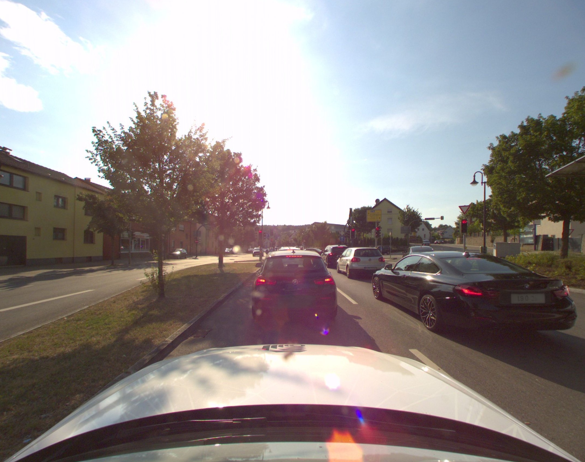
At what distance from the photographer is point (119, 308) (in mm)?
5764

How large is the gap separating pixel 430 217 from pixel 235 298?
53180 millimetres

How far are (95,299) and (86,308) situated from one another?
1.91 meters

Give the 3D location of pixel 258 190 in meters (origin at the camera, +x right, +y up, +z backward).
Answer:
(-2.32, 2.65, -17.75)

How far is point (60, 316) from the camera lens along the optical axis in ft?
16.6

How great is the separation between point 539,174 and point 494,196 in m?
1.88

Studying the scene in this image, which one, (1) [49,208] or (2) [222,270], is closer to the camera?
(2) [222,270]

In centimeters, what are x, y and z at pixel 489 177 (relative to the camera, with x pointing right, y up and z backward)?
(1128, 299, -1591)

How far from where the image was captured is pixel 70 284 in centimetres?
1089

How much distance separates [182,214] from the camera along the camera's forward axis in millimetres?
7102

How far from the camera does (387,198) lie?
70200 mm

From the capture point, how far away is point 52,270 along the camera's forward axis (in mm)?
17248

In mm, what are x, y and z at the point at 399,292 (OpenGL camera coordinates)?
(3150, -1800, -7891)

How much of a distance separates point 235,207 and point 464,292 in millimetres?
12595

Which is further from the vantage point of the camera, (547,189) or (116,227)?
(116,227)

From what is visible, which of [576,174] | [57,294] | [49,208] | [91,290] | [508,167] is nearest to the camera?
[57,294]

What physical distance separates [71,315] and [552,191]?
872 inches

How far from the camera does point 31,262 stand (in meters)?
19.1

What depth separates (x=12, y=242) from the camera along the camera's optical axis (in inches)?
705

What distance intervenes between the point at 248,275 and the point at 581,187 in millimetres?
15970

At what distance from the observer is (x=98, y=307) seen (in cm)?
586

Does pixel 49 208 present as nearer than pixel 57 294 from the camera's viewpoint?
No

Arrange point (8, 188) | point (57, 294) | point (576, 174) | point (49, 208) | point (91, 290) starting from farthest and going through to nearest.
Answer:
point (49, 208)
point (8, 188)
point (576, 174)
point (91, 290)
point (57, 294)
